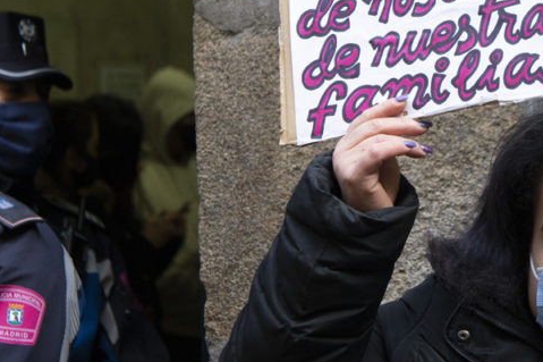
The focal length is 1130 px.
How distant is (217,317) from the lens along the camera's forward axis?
2526 millimetres

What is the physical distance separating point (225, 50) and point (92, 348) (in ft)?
3.00

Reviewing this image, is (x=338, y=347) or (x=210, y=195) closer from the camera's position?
(x=338, y=347)

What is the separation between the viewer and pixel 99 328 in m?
2.95

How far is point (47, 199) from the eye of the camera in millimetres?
3072

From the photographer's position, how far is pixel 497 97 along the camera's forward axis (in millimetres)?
1595

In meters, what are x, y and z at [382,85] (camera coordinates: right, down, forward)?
(0.16, -0.14, 1.66)

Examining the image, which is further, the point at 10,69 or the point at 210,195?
the point at 10,69

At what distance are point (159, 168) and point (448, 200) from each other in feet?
7.75

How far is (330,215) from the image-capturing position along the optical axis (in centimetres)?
144

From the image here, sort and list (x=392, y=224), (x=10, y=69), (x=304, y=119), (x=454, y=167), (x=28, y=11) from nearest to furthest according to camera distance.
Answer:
(x=392, y=224) < (x=304, y=119) < (x=454, y=167) < (x=10, y=69) < (x=28, y=11)

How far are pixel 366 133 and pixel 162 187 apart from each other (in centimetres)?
294

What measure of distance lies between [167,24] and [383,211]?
454 centimetres

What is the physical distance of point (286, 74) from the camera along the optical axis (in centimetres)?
177

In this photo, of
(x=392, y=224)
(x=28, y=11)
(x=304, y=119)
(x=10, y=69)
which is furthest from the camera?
(x=28, y=11)

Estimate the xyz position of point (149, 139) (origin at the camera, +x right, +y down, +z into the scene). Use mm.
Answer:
(-502, -172, 4638)

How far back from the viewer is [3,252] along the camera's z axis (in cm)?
206

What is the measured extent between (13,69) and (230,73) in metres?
0.79

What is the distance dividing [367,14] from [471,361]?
54cm

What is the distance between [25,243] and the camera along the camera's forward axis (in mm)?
2105

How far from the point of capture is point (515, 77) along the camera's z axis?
1.59m

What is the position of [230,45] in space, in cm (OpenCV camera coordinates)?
(-9, -30, 250)

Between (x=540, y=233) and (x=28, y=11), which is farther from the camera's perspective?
(x=28, y=11)
